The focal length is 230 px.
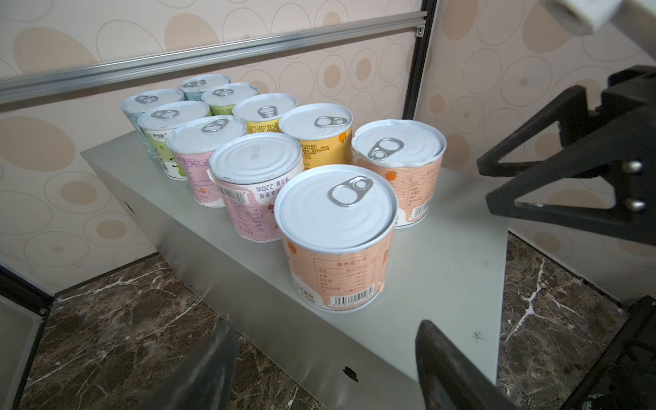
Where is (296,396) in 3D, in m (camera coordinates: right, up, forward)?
(-0.050, -0.316, 0.406)

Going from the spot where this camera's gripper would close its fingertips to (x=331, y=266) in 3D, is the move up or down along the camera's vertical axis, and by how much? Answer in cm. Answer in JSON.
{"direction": "up", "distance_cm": 2.0}

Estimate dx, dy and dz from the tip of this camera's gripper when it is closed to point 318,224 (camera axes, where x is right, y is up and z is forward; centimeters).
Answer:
(-0.3, 4.1, 3.6)

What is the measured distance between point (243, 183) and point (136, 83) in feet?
1.651

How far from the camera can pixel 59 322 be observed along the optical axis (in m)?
0.525

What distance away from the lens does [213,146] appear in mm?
205

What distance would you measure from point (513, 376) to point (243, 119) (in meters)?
0.591

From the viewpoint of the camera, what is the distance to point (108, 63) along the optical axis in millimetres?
423

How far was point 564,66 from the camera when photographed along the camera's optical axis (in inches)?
19.69

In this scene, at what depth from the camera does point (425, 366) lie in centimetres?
8.6

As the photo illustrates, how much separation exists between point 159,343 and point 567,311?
0.864 meters

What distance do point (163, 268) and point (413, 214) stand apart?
0.674 m

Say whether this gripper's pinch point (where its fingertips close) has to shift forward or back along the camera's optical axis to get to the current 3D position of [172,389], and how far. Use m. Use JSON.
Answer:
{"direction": "back", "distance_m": 0.032}

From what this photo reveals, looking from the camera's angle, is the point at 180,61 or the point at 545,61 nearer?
the point at 180,61

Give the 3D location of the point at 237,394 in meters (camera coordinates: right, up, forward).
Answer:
(-0.157, -0.318, 0.414)

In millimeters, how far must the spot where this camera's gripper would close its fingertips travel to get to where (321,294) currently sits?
49

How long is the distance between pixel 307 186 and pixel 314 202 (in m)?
0.016

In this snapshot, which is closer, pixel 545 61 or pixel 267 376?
pixel 267 376

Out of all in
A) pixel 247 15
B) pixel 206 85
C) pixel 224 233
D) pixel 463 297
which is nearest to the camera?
pixel 463 297

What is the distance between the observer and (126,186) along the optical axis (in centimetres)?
27.6

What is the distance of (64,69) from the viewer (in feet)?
1.331

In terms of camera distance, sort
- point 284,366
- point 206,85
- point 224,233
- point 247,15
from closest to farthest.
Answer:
point 224,233 < point 206,85 < point 284,366 < point 247,15

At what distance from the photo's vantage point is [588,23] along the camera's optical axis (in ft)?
0.403

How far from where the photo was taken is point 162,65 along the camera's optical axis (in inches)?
18.04

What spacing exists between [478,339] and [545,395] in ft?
1.455

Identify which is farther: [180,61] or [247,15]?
[247,15]

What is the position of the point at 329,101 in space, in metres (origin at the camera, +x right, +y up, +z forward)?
(0.014, 0.302, 0.714)
